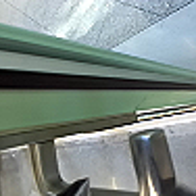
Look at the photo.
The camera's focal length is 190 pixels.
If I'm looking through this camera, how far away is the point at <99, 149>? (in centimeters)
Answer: ~171.9 cm
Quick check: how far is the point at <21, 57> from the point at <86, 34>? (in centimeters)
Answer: ~138.9 cm
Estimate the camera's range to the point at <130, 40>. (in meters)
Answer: ~1.396 m
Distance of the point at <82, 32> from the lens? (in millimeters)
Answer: ~1446 mm
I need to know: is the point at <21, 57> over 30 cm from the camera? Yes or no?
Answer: no
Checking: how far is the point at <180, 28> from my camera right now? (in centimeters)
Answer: ~109.9 cm
